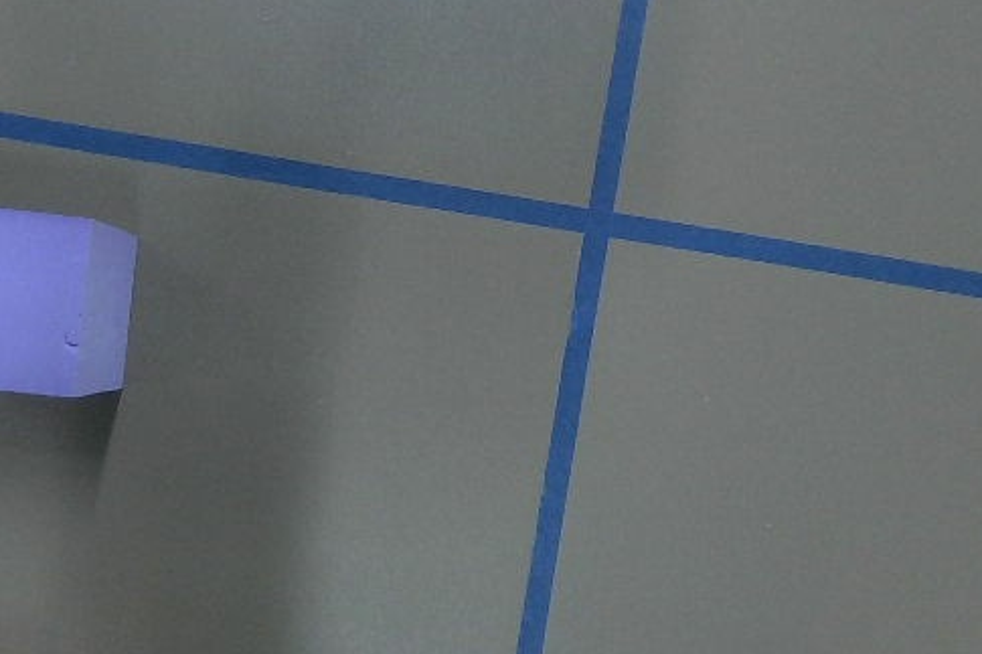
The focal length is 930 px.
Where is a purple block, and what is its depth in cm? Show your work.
Pixel: (15, 298)
Edge pixels: (5, 389), (23, 212)
Size in pixels = sqrt((23 - 5)^2 + (389 - 212)^2) = 178 px
Real size: about 5.9 cm
Depth = focal length * real size / size in pixels = 930 * 5.9 / 178 = 30.8 cm
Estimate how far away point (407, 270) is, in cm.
37.1
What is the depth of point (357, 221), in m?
0.371
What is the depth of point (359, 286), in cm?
37.1
